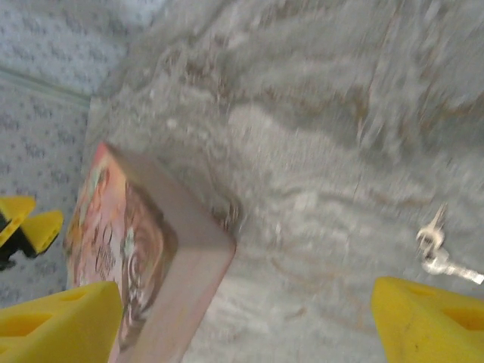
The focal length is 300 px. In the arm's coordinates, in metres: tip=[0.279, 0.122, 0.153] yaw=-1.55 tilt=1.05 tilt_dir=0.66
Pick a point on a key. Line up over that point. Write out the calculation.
Key: at (431, 236)
Going straight down, the gripper lands at: (405, 285)
Error right in the image ≈ 0.021 m
Error up in the image ≈ 0.028 m
Image right, in the arm's axes = (cos(yaw), sin(yaw)) = (cos(-1.55), sin(-1.55)) = (0.021, -1.000)
Image up, in the arm's axes = (-sin(yaw), cos(yaw)) = (1.000, 0.021)
Move = error right · image right + error up · image up = 0.021 · (0.021, -1.000) + 0.028 · (1.000, 0.021) = (0.028, -0.020) m
New position = tip + move = (0.279, 0.122) + (0.028, -0.020) = (0.307, 0.102) m
Distance to move = √(0.028² + (-0.020)²) = 0.034 m
Lined up before the move (within 0.02 m)? 0.034 ≥ 0.02, so no
